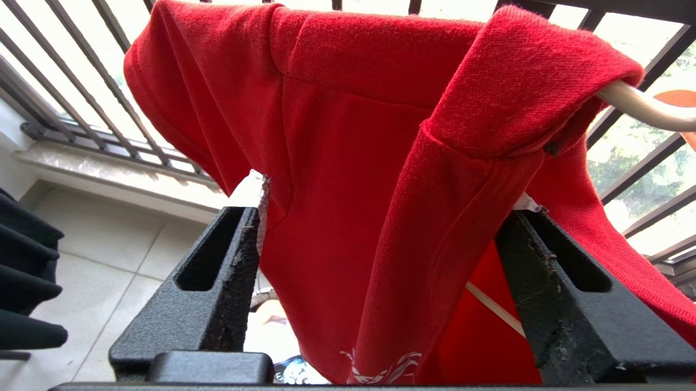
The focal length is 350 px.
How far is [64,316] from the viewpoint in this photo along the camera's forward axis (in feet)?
4.238

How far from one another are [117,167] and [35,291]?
624 millimetres

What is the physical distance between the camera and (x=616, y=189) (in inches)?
30.12

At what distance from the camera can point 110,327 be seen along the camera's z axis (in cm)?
127.1

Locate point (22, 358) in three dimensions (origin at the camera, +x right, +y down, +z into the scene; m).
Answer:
(-1.145, 0.568, 1.213)

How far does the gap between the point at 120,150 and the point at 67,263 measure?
1.741 feet

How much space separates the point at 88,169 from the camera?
1297 millimetres

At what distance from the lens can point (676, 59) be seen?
1.702ft

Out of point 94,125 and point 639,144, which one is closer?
point 639,144

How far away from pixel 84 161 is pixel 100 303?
54.1cm

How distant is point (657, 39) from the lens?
20.31 inches

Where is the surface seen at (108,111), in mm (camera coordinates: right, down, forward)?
(-805, -281, 1159)

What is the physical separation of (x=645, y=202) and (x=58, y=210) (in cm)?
208.0

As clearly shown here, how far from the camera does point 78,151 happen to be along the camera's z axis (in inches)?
52.58

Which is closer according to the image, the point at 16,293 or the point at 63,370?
the point at 16,293

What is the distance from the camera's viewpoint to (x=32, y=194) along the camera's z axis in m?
1.469
